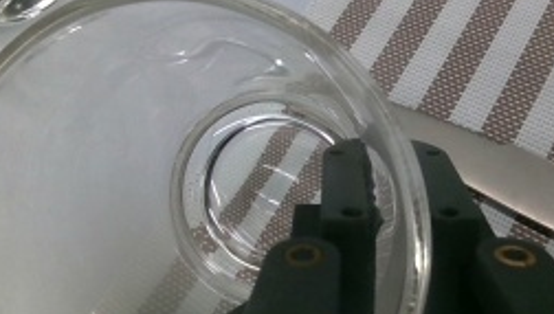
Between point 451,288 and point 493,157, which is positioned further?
point 493,157

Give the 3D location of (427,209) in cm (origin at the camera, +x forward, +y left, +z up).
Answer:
(7.9, -2.6, -0.9)

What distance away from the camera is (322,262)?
0.231ft

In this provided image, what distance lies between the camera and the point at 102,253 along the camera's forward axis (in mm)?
174

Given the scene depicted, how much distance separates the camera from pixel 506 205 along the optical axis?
0.141 m

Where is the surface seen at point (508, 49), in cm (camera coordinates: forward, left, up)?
(16.0, -8.2, 3.8)

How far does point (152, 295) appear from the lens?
0.537ft

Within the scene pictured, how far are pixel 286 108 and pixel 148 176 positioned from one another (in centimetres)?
5.3

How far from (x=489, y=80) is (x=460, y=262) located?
0.103 metres

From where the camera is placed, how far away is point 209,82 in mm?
171

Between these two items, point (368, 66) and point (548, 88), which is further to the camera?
point (368, 66)

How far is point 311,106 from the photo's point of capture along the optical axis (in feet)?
0.534

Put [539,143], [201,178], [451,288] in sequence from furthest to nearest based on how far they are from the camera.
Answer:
[201,178] → [539,143] → [451,288]

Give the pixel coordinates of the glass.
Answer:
(172, 207)

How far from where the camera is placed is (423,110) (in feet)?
0.529

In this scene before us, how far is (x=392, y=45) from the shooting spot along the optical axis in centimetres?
17.4
